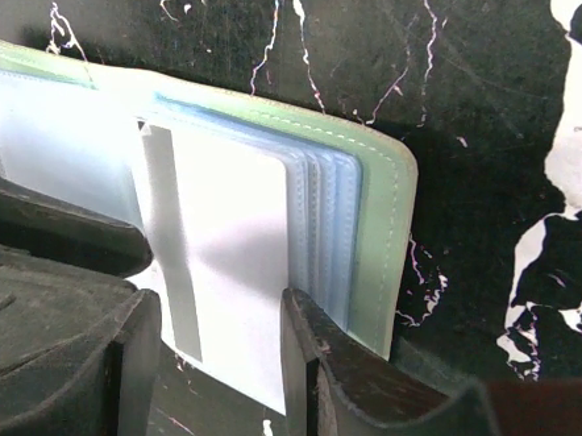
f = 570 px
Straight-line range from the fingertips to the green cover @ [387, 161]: 5.7 cm.
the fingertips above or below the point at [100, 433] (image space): Above.
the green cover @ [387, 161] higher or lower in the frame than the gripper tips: Higher.
